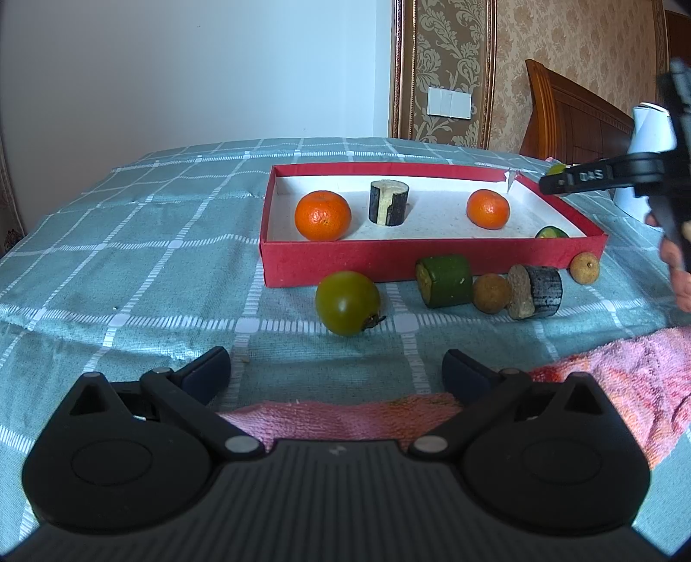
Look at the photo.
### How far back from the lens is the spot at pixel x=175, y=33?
23.8 inches

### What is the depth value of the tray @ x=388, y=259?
7.9 inches

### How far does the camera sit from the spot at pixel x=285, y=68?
30.0 inches

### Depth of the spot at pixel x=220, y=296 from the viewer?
7.8 inches

